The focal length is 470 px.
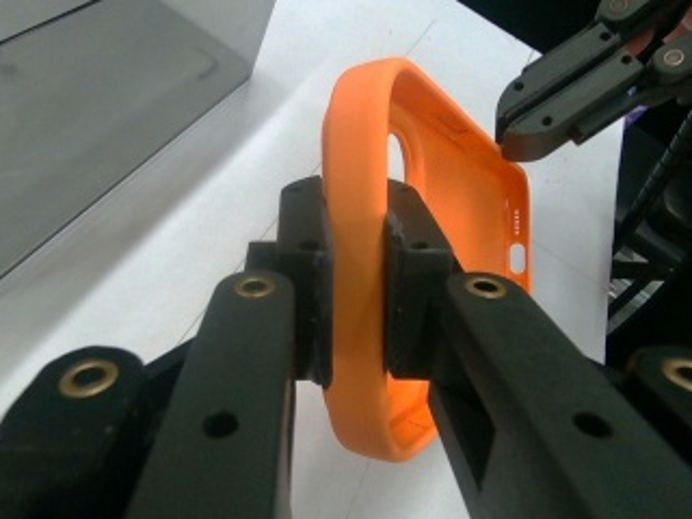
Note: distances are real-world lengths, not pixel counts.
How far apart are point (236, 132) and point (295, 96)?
5.6 cm

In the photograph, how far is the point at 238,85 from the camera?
27.6 centimetres

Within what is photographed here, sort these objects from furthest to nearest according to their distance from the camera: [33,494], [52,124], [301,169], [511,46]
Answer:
[511,46] > [301,169] > [52,124] > [33,494]

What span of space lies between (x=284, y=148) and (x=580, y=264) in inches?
8.17

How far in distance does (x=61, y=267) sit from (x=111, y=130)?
0.193ft

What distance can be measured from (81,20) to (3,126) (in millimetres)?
37

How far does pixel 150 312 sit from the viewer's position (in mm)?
189

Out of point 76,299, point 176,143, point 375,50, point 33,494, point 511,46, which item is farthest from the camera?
point 511,46

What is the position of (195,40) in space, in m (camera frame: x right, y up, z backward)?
(-0.064, 0.093, -0.194)

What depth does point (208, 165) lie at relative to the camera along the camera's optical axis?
9.43 inches

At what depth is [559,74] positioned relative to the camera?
0.493 ft

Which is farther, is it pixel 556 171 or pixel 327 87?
pixel 556 171

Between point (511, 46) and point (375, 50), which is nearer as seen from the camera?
point (375, 50)

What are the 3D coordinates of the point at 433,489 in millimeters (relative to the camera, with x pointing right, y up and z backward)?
(37, -98, -201)

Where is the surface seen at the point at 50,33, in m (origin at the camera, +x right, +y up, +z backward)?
(-0.079, 0.060, -0.118)

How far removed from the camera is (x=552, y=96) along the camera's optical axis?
149mm

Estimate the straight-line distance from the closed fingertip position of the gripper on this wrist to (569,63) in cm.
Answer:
10.1

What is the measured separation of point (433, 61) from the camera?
15.39 inches

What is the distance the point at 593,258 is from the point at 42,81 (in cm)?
32.8

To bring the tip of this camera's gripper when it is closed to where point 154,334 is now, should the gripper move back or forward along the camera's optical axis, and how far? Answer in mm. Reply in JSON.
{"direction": "forward", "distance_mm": 77}

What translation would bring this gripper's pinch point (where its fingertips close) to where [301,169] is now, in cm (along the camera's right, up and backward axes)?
(-2.2, 4.6, -15.7)

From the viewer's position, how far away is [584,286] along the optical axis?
1.016 ft

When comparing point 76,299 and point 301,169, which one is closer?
point 76,299

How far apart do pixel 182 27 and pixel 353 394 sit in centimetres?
16.2

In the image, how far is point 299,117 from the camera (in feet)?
0.94

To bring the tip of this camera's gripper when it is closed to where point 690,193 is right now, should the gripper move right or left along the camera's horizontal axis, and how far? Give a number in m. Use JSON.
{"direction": "right", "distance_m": 0.234}

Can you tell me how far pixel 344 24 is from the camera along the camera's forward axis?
0.36m
